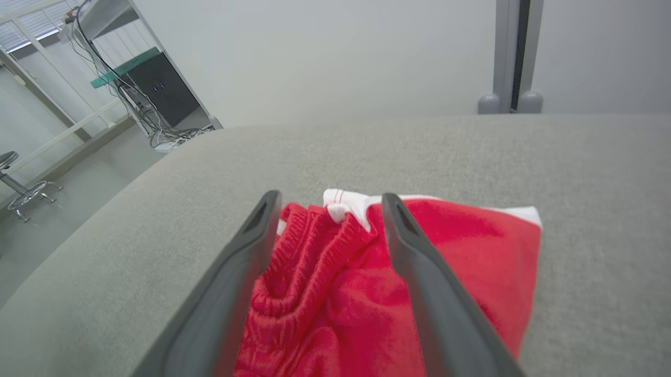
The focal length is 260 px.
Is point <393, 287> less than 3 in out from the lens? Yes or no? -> No
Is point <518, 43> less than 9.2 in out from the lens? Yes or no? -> No
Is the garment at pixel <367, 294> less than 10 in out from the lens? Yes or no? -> Yes
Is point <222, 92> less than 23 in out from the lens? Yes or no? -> No
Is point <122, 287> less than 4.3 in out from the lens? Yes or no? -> No
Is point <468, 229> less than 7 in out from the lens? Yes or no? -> Yes
